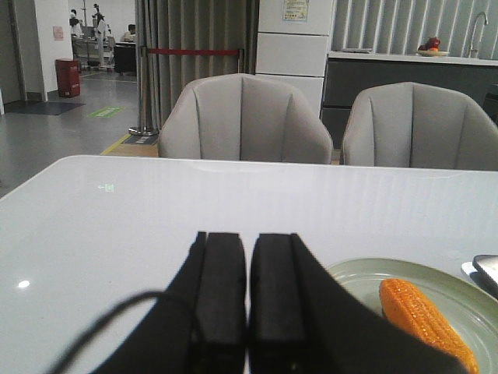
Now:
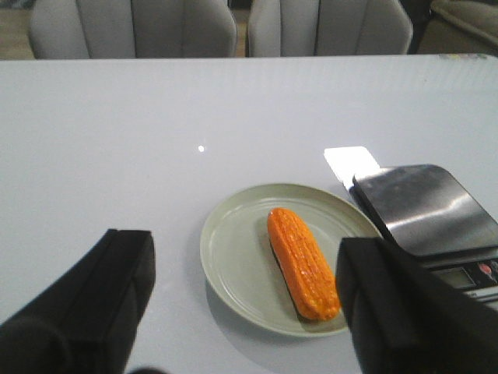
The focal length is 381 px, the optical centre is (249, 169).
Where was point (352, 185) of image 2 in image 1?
[473, 270]
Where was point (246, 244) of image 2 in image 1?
hidden
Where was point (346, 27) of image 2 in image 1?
[442, 148]
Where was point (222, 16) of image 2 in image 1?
[319, 133]
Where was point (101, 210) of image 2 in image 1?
hidden
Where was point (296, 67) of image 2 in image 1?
[394, 173]
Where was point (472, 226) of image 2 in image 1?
out of view
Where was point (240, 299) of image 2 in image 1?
hidden
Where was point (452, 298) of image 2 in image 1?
on the gripper
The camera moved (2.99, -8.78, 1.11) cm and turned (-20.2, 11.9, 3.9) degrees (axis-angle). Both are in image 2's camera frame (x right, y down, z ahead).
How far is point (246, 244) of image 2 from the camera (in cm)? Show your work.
Match in image 1: hidden, so can't triangulate
Estimated depth ≈ 41.8 cm
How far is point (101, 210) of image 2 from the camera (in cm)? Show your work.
Match in image 1: hidden, so can't triangulate
Estimated depth ≈ 44.8 cm
